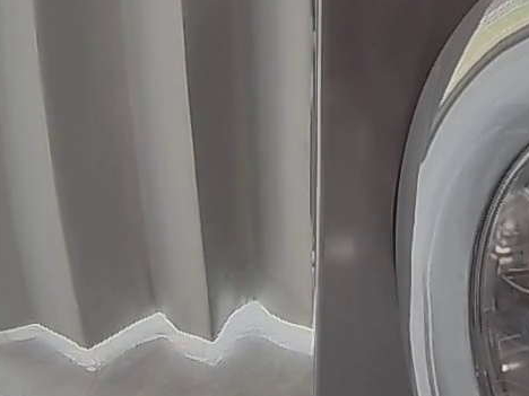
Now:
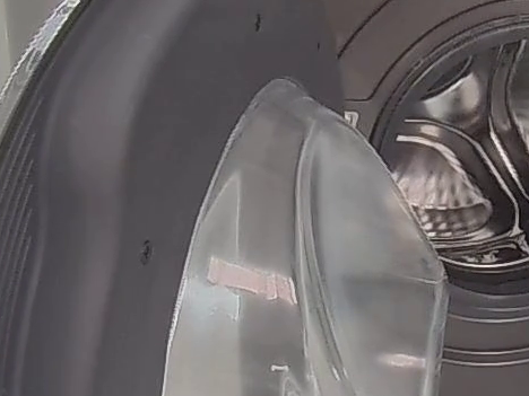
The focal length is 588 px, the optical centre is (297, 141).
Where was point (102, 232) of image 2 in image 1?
moved
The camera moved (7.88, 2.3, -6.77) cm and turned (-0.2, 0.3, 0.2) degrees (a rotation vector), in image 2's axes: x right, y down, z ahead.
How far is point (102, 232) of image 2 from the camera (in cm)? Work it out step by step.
Same point in image 1: it moved, so can't triangulate
Depth by eye ≈ 16.6 cm
